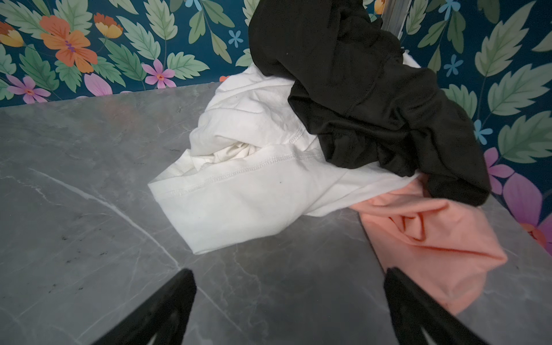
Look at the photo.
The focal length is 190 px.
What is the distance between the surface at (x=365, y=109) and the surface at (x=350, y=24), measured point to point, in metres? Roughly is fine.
Just about 0.11 metres.
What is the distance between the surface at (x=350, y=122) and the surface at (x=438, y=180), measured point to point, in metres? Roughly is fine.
Just about 0.09 metres.
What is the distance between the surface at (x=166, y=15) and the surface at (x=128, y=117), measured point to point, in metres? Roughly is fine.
Just about 0.18 metres.
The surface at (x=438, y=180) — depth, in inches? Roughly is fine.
The surface at (x=438, y=180) sits about 7 inches away.
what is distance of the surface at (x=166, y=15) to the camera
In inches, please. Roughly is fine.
It's roughly 13 inches from the lens.
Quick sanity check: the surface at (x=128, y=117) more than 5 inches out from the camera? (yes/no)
yes
